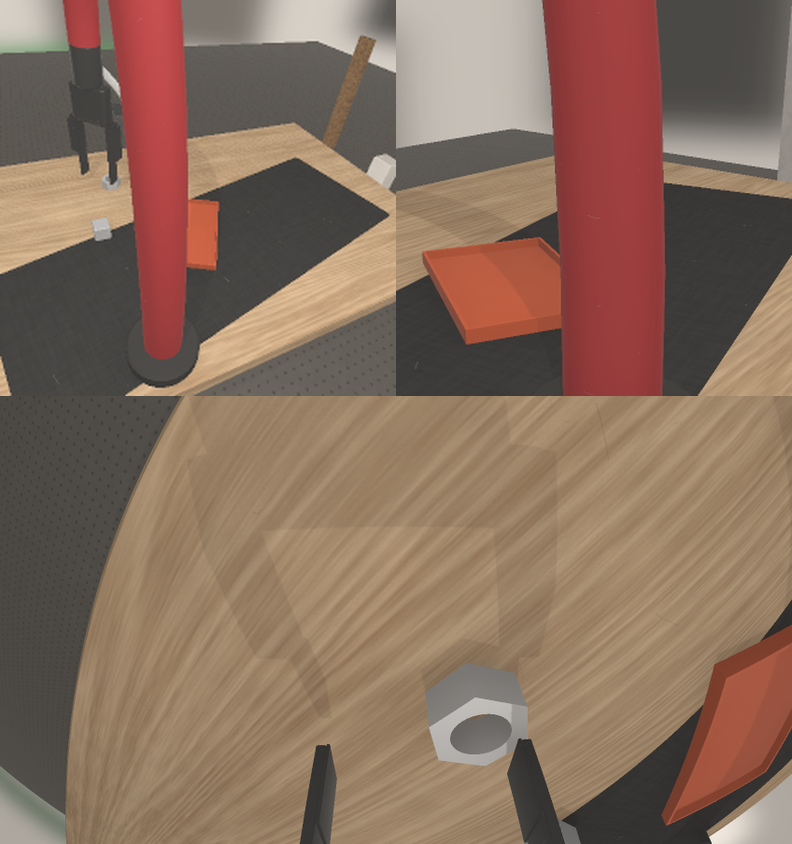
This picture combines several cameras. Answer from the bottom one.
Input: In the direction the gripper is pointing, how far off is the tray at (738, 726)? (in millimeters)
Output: 16 mm
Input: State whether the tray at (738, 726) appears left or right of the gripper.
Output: right
